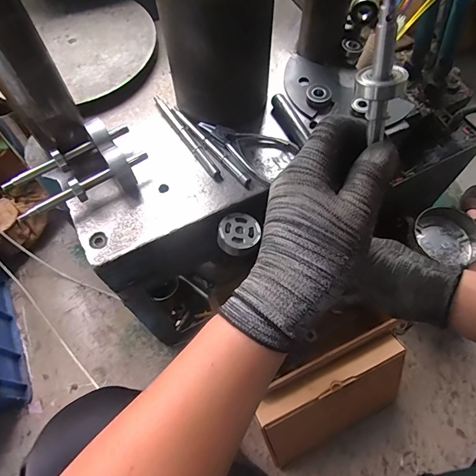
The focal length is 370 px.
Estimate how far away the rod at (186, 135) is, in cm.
50.4
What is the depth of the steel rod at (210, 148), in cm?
49.6
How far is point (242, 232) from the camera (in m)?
0.46
